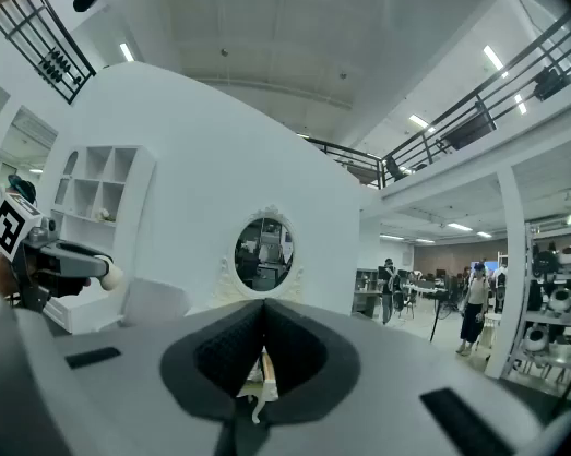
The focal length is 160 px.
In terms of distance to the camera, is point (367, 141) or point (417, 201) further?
point (367, 141)

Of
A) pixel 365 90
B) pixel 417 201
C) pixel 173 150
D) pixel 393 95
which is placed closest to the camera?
pixel 173 150

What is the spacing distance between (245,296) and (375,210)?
354.7cm

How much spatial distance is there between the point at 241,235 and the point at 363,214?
12.496ft

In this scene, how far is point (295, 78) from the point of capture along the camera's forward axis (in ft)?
12.158

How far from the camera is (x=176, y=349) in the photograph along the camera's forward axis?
0.143ft

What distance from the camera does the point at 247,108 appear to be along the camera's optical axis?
4.455 feet

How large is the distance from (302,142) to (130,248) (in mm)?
1765

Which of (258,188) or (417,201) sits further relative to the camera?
(417,201)

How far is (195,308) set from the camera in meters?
1.090

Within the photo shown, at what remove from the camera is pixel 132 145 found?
0.860 meters

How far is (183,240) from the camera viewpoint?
1.121 metres

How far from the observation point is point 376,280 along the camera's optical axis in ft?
14.223

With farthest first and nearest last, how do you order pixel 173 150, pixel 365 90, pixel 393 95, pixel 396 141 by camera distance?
pixel 396 141 → pixel 365 90 → pixel 393 95 → pixel 173 150

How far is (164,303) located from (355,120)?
6.160m

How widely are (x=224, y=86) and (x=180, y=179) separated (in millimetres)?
4994

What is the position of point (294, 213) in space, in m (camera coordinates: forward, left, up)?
(1.334, -0.072, 0.119)

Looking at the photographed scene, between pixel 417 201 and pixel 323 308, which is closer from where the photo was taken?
pixel 323 308

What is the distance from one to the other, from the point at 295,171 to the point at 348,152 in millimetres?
2837

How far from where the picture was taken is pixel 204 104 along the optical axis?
1260 mm

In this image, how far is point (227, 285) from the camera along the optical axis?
113.7 cm

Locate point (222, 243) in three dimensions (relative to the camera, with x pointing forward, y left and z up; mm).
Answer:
(1185, 476, -123)

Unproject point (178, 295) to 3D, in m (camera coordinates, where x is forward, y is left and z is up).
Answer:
(1.054, 0.797, -0.524)
